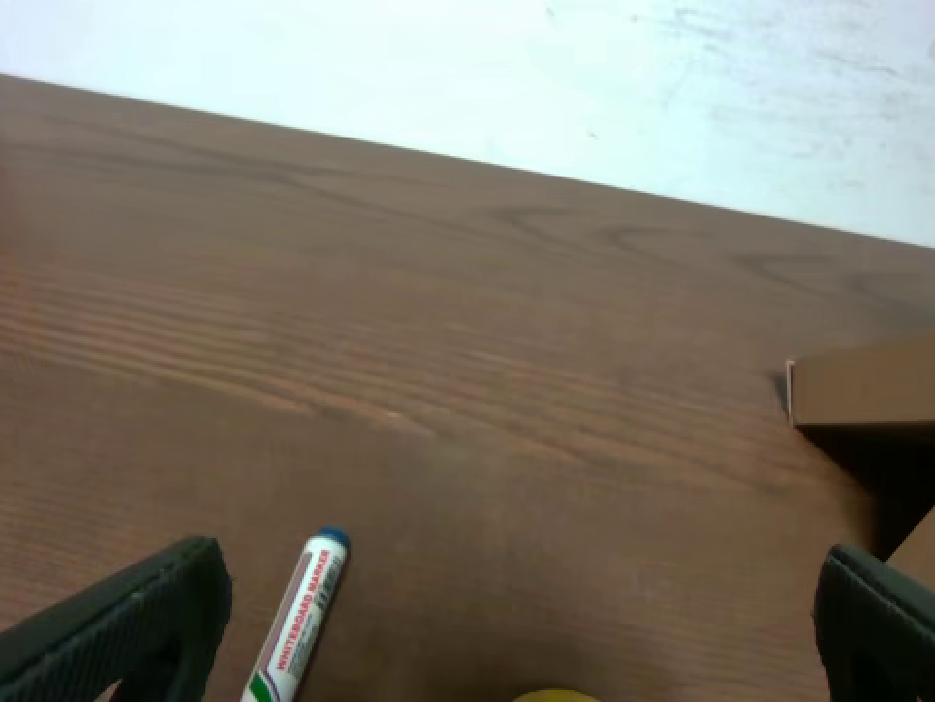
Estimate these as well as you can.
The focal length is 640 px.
With respect to the gripper, is the whiteboard marker located on the left or on the right? Return JSON.
=> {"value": "left"}
Robot, how far forward along the approach axis is the whiteboard marker from your fingertips in cm? Round it. Return JSON.
=> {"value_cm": 10}
